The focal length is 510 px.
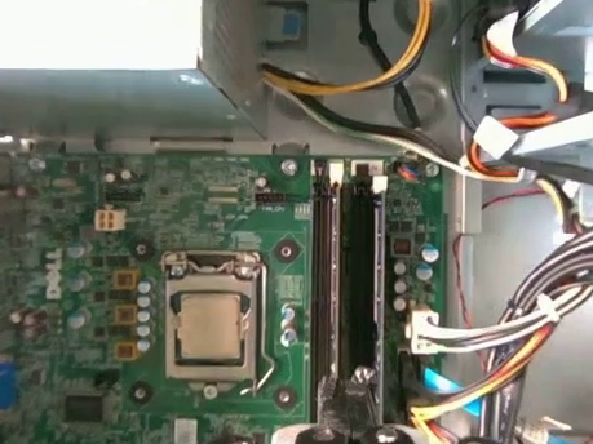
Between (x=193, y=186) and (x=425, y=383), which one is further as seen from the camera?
(x=193, y=186)

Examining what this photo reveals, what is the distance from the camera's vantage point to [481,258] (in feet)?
0.904

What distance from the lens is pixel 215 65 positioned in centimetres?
14.1

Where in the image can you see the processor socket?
(208, 328)

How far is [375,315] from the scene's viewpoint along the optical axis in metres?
0.245

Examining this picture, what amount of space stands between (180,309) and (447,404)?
0.136 m

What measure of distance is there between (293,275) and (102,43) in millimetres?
166

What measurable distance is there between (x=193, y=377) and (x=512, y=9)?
22.5 cm

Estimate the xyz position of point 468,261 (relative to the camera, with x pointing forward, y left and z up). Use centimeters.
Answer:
(27.5, -9.3, -2.1)

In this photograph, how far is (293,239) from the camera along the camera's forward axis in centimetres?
26.6

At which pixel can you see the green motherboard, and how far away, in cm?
(96, 310), 27.1 cm

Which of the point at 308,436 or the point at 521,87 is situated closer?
the point at 308,436

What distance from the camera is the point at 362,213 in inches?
10.04

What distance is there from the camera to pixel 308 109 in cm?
25.2

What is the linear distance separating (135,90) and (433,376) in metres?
0.178

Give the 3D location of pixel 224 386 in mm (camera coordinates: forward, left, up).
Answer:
(267, 37, -84)

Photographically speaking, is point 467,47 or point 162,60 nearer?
point 162,60

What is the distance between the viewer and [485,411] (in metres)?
0.219

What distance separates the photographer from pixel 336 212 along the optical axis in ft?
0.842
